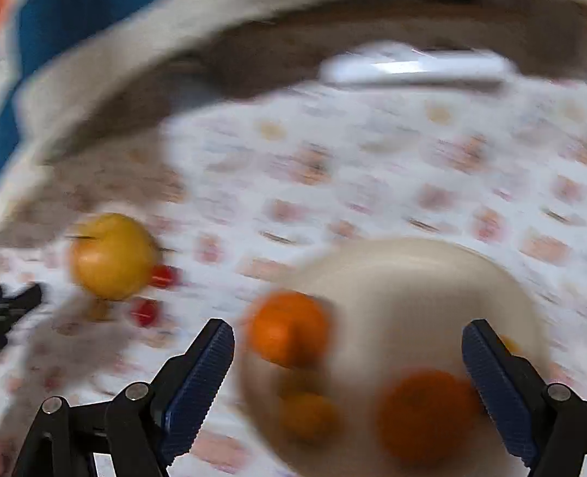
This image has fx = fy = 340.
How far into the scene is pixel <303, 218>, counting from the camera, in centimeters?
Around 29.9 centimeters
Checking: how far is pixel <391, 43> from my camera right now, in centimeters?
Around 29.9 centimeters
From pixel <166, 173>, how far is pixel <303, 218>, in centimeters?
Around 13.7 centimeters
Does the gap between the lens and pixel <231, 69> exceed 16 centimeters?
Yep
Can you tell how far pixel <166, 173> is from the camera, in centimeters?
Around 29.7 centimeters
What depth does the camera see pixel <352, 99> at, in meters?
Around 0.233 meters
